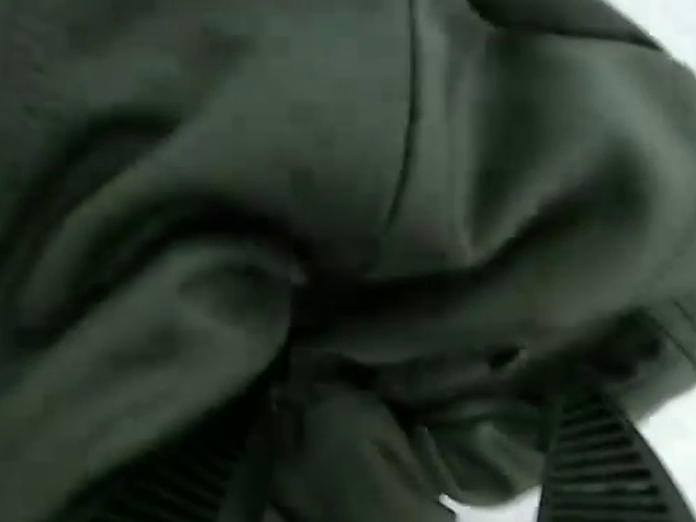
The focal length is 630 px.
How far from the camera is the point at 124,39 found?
91 millimetres

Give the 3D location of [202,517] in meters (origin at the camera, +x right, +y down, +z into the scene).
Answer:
(-0.020, 0.036, 0.088)

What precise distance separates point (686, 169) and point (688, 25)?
37mm

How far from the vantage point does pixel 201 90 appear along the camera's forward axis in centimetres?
9.2

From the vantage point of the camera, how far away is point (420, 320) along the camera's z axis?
4.45 inches

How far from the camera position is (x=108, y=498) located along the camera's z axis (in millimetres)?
91

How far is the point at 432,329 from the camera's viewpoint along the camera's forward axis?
11.2 cm

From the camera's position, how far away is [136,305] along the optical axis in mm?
92

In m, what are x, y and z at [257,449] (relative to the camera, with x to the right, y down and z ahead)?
(-0.015, 0.032, 0.105)

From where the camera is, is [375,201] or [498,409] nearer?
[375,201]

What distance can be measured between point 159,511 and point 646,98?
101 mm

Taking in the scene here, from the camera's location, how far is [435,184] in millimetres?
101

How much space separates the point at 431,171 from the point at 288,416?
0.05 metres

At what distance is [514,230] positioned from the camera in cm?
10.6

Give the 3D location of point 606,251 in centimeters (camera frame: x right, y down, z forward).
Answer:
(4.3, -0.1, 10.6)

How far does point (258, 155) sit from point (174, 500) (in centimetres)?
5.2

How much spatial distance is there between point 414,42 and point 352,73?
11 mm

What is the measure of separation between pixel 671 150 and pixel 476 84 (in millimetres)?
34

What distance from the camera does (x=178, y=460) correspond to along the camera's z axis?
0.10 meters
